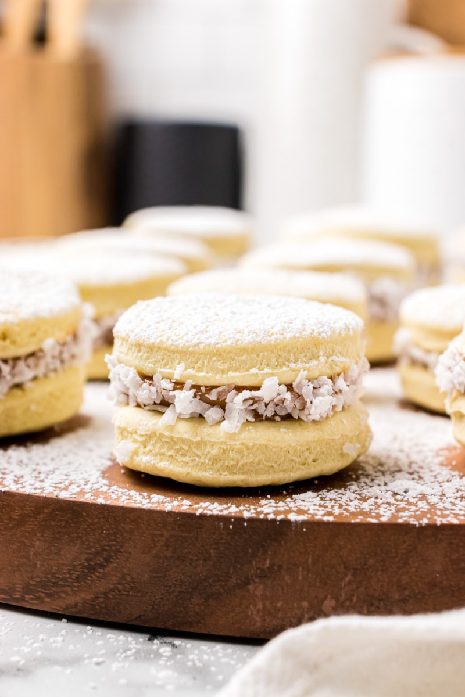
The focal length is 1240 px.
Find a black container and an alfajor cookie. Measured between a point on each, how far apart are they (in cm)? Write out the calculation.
Black container: pixel (175, 166), depth ≈ 72.4 cm
Alfajor cookie: pixel (238, 390), depth ≈ 27.3 cm
Gap in the image plane ≈ 12.1 cm
Depth gap = 72.4 − 27.3 = 45.1 cm
Straight-line distance = √(gap in the image plane² + depth gap²) = √(12.1² + 45.1²) = 46.7 cm
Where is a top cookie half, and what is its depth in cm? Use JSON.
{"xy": [236, 339], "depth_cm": 27.1}
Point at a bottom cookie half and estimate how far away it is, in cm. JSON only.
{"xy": [239, 448], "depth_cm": 27.2}
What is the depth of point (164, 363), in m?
0.28
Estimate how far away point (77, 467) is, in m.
0.29
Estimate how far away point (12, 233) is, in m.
0.68
